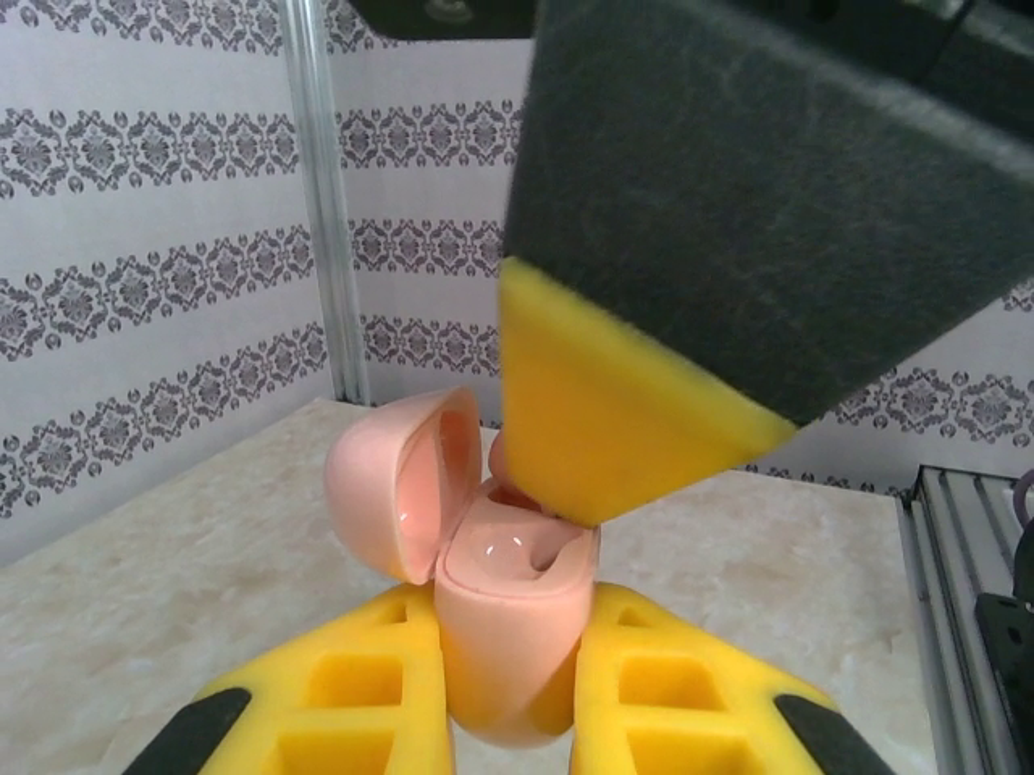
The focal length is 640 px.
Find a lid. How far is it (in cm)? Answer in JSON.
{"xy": [404, 469], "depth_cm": 8.0}
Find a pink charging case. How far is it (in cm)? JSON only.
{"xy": [414, 512], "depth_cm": 8.1}
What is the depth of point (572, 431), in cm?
7.7
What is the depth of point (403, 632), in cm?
7.4
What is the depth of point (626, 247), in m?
0.062
